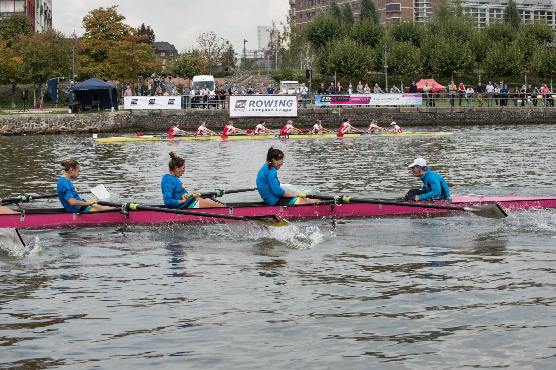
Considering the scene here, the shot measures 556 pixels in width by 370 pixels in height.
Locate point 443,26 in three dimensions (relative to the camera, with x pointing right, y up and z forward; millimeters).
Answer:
(19585, 18718, 62562)

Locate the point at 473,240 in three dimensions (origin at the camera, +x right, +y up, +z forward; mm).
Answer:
(3252, -919, 8805)

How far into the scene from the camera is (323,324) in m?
5.57

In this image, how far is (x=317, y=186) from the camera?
47.4ft

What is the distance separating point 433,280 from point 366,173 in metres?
10.0

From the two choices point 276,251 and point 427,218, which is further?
point 427,218

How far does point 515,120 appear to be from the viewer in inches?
1537

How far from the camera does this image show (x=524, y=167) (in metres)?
17.3

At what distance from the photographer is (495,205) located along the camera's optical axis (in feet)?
30.2

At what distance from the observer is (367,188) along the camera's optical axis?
13812 millimetres

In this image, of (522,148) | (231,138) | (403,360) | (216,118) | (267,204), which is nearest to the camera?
(403,360)

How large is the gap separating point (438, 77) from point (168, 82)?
31092 millimetres

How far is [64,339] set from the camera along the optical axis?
5316 mm

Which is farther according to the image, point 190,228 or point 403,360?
point 190,228

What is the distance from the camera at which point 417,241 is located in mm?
8852

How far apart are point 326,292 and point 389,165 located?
12605 mm

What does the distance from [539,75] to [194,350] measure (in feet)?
177

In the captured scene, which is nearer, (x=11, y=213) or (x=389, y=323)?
(x=389, y=323)

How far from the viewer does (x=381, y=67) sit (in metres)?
56.6

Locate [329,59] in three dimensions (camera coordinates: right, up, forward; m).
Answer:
(5.39, 13.16, 55.72)

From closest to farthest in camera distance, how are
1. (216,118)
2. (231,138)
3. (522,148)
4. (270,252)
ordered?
(270,252) → (522,148) → (231,138) → (216,118)

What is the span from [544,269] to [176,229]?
6.21 m

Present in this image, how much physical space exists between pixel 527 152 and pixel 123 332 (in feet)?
65.0
